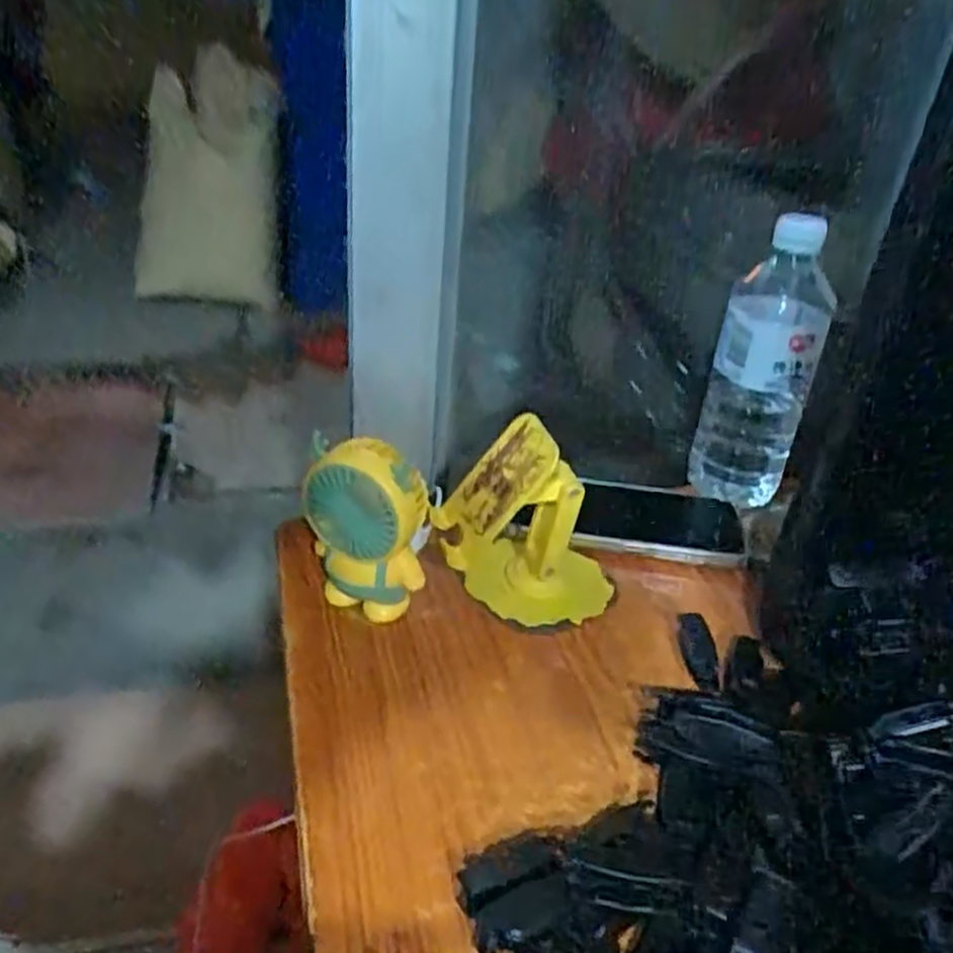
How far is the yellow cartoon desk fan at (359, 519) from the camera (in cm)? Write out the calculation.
Edge pixels: (373, 437), (373, 623)
Actual size ≈ 10.7 cm
Apparent size = 623 − 437 = 186 px
Focal length ≈ 800 px
Depth = focal length × actual size ÷ apparent size = 800 × 10.7 ÷ 186 = 46.0 cm
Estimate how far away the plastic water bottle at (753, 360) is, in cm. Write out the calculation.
Edge pixels: (811, 213), (720, 500)
Actual size ≈ 22.0 cm
Apparent size = √((811 − 720)² + (500 − 213)²) = 301 px
Depth = focal length × actual size ÷ apparent size = 800 × 22.0 ÷ 301 = 58.5 cm
